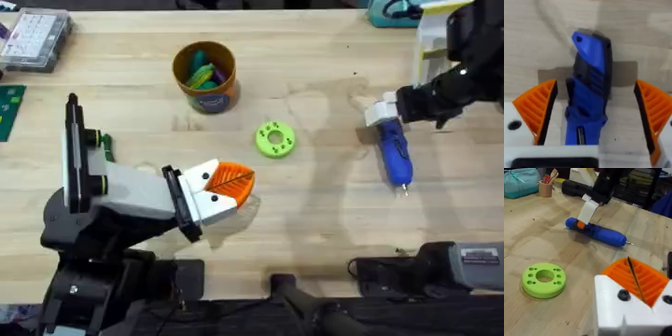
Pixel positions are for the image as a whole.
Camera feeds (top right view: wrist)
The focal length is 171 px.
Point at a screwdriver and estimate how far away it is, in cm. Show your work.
Position in the image: (589, 93)
Edge pixels: (567, 87), (609, 92)
Span in pixels = √((609 - 567)² + (92 - 87)²) = 42 px
Real span ≈ 5.4 cm
Distance from the camera = focal length · real span / span in pixels = 171 · 5.4 / 42 = 22.0 cm
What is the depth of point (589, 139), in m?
0.23
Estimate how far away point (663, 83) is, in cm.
24.6
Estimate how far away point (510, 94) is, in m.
0.24
